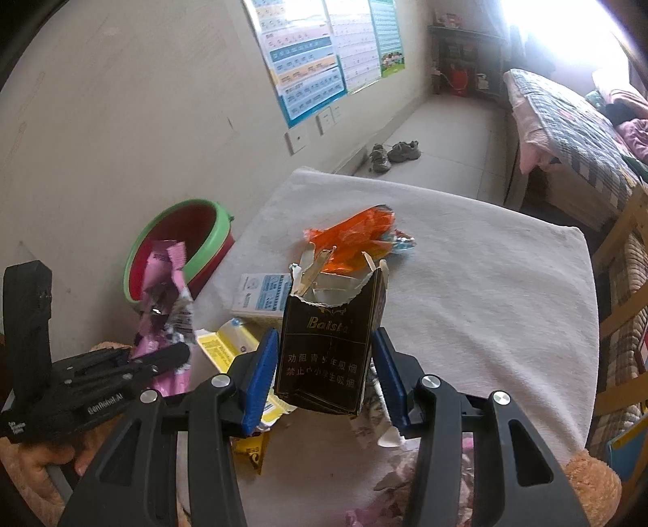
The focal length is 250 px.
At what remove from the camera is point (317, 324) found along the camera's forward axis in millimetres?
118

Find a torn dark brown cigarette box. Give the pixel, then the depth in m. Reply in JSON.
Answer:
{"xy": [330, 345], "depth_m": 0.116}

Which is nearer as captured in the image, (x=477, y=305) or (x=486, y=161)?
(x=477, y=305)

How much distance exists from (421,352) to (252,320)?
175 millimetres

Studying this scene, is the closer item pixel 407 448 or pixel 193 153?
pixel 407 448

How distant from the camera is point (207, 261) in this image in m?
0.323

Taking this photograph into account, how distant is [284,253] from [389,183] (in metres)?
0.193

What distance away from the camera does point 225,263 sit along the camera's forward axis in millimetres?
341

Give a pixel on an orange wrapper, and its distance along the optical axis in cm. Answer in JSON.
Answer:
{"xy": [361, 239], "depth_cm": 25.7}

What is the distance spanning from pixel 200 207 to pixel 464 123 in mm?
1730

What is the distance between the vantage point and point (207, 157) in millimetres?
545

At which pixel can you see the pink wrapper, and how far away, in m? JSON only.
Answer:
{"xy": [166, 292], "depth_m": 0.164}

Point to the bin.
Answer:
(182, 243)

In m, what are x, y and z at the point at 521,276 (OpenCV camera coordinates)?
(0.236, 0.004, 0.230)

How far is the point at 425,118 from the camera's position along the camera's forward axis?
1386mm

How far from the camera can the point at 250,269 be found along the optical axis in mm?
325

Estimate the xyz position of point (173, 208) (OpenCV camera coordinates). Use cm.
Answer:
(-31.1, -13.1, 43.1)

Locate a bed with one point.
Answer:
(575, 134)

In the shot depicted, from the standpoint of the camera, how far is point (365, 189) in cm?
36.4

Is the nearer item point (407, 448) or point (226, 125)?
point (407, 448)

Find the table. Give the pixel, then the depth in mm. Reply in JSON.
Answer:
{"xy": [486, 308], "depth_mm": 224}

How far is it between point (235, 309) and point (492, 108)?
240.9 centimetres

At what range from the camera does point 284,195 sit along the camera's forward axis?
400 mm
